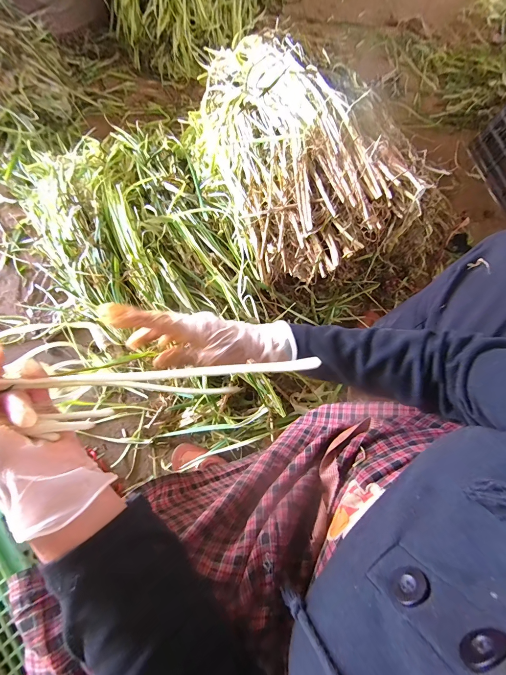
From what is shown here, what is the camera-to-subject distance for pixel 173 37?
1.00 meters

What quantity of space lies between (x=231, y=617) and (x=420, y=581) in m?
0.19

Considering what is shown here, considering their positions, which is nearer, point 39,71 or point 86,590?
point 86,590

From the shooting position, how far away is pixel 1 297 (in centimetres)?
80.3

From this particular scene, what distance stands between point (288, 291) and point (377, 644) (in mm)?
605

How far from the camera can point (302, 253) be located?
639 millimetres

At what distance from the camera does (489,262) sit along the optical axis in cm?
39.3

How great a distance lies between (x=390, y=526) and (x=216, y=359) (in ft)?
0.68

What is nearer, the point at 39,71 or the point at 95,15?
the point at 39,71

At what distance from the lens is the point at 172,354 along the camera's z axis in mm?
322

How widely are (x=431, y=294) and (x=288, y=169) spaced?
13.98 inches

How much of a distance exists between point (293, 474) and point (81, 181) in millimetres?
797

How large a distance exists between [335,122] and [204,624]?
2.323ft

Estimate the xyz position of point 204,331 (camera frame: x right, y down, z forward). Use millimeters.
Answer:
(-52, -6, 321)

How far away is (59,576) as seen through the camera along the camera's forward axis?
0.677 ft

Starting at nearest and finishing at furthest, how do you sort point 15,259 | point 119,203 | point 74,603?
point 74,603 < point 119,203 < point 15,259

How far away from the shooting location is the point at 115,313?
0.991 feet

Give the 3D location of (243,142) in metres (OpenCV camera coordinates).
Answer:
(-0.020, -0.428, 0.658)

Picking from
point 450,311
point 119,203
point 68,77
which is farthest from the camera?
point 68,77

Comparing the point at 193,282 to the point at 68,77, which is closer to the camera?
the point at 193,282

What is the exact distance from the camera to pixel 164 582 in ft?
0.79

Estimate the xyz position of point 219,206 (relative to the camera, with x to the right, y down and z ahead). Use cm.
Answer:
(-8.2, -32.0, 73.3)

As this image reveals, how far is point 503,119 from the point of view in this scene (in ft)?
3.19
